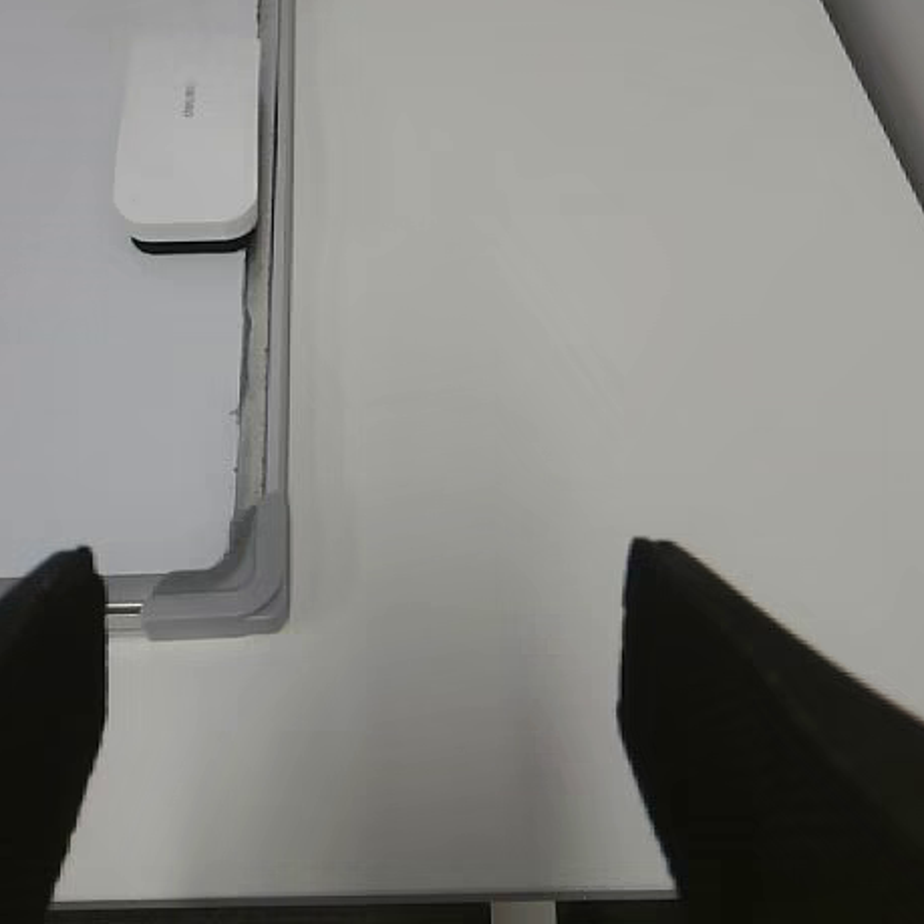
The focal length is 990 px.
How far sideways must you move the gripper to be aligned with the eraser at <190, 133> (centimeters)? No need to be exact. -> Left by 7 cm
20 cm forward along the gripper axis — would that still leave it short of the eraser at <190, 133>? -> Yes
